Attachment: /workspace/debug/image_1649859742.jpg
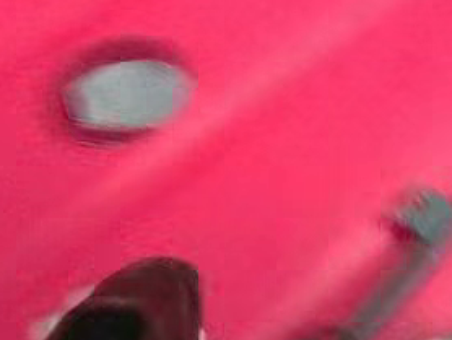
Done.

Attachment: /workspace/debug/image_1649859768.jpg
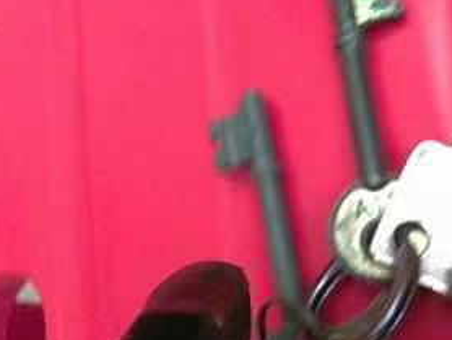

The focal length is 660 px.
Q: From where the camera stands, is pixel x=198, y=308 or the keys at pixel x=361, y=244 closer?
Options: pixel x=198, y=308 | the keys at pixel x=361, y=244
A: pixel x=198, y=308
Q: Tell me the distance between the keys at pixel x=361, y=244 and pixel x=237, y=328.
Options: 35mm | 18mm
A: 35mm
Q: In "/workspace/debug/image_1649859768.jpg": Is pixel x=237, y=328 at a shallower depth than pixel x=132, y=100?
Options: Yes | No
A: Yes
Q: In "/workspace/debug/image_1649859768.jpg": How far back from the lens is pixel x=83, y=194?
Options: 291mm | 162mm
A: 162mm
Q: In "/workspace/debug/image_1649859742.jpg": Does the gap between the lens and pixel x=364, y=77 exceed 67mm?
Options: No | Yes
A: Yes
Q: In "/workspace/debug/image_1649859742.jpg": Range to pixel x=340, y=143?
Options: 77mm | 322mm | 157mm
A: 157mm
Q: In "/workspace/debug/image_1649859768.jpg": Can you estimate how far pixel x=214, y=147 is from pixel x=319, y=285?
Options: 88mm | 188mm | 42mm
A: 42mm
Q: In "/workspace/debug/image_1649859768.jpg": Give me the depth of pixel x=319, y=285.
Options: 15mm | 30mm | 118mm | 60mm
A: 118mm
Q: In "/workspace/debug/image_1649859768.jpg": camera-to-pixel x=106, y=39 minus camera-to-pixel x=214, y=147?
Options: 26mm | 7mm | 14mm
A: 26mm
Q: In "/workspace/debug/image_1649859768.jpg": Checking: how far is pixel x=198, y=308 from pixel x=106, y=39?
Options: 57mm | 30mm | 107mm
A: 107mm
